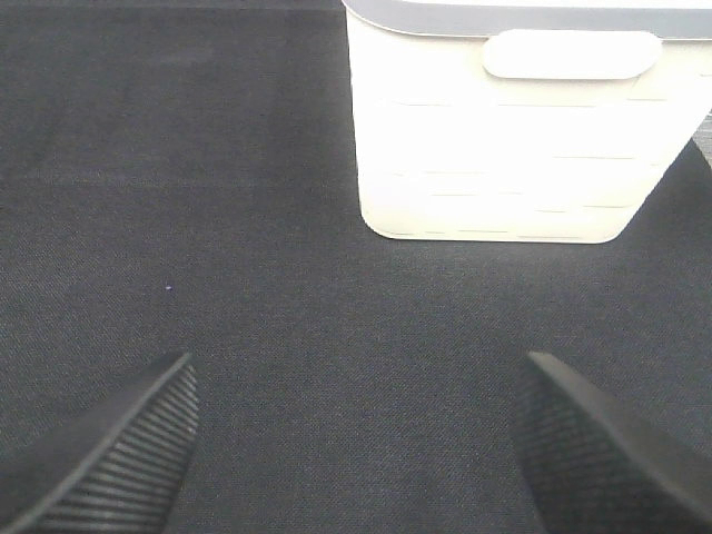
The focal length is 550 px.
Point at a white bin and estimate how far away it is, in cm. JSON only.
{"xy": [523, 134], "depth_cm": 34.5}
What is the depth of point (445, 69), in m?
0.306
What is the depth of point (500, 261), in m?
0.440
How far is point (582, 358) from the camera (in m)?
0.388
